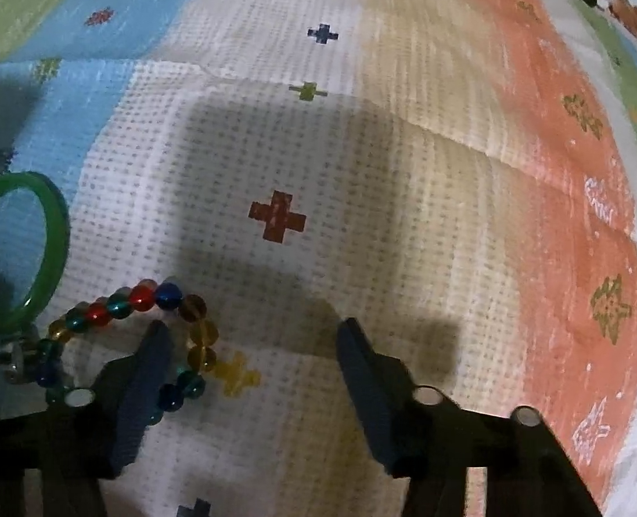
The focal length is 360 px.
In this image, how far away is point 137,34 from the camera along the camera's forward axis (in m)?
0.15

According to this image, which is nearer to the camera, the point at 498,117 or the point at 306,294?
the point at 306,294

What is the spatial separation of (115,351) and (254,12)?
0.18 metres

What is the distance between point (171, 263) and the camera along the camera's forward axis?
0.390 ft

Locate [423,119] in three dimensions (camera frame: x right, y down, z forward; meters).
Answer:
(0.051, -0.064, 0.154)

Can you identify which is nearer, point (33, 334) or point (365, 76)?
point (33, 334)

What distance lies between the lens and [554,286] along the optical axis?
14.5 centimetres

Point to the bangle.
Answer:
(28, 259)

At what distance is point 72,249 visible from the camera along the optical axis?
0.374ft

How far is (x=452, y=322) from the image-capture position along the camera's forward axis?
5.11 inches

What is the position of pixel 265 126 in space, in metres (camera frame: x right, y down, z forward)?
(-0.021, -0.054, 0.138)

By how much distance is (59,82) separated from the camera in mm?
133

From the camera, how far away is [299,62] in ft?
0.51

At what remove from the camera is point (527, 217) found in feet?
0.49

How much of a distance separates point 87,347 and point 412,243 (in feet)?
0.42

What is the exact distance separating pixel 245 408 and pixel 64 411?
6.1cm

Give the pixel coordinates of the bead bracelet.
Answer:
[144,328]

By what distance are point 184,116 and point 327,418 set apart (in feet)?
0.43
